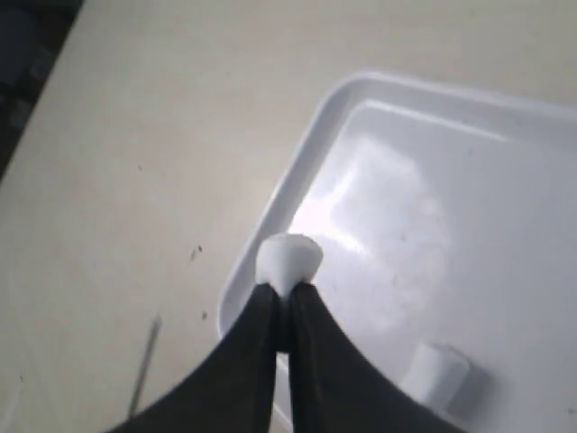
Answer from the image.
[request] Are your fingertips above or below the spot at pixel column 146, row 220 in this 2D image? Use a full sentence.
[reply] The fingertips appear below the spot at pixel column 146, row 220 in the 2D image.
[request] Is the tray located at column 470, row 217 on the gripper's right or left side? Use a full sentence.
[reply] To center on the tray located at column 470, row 217, the arm must translate right.
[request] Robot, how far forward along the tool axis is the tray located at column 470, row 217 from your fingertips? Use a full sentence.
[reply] The forward offset of the tray located at column 470, row 217 from the gripper's fingertips along the gripper's axis is 8 centimeters.
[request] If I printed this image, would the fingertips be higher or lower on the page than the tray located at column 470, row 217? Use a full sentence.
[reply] The fingertips are lower in the image.
